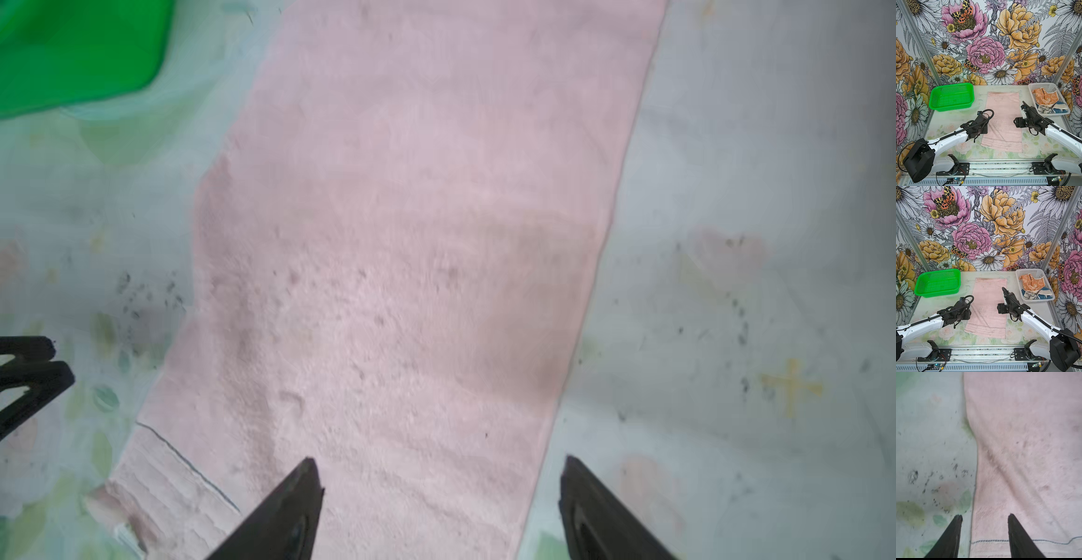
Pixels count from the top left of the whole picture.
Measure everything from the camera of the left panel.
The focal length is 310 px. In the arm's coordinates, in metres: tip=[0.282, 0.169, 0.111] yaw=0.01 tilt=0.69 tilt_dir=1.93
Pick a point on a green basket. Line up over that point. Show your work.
Green basket: at (73, 48)
Going straight down, the gripper lands at: (481, 415)
Gap right in the image ≈ -0.322 m
Gap up in the image ≈ 0.272 m
Image right, in the arm's axes = (cos(yaw), sin(yaw)) = (cos(0.01), sin(0.01)) = (1.000, 0.010)
Image up, in the arm's axes = (-sin(yaw), cos(yaw)) = (-0.010, 1.000)
Move = gap right * image right + gap up * image up = -0.322 * (1.000, 0.010) + 0.272 * (-0.010, 1.000) = (-0.325, 0.269) m
Goal = tip + move = (0.282, 0.169) + (-0.325, 0.269) = (-0.043, 0.438) m
Distance to move = sqrt((-0.325)^2 + 0.269^2) = 0.422 m
Lined up before moving (within 0.02 m)? 0.422 >= 0.02, so no
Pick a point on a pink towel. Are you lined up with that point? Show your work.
Pink towel: at (412, 243)
Going straight down, the gripper lands at: (481, 415)
Gap right in the image ≈ -0.044 m
Gap up in the image ≈ 0.105 m
Image right, in the arm's axes = (cos(yaw), sin(yaw)) = (cos(0.01), sin(0.01)) = (1.000, 0.010)
Image up, in the arm's axes = (-sin(yaw), cos(yaw)) = (-0.010, 1.000)
Move = gap right * image right + gap up * image up = -0.044 * (1.000, 0.010) + 0.105 * (-0.010, 1.000) = (-0.045, 0.105) m
Goal = tip + move = (0.282, 0.169) + (-0.045, 0.105) = (0.237, 0.274) m
Distance to move = sqrt((-0.045)^2 + 0.105^2) = 0.114 m
Lined up (within 0.02 m)? 0.114 >= 0.02, so no
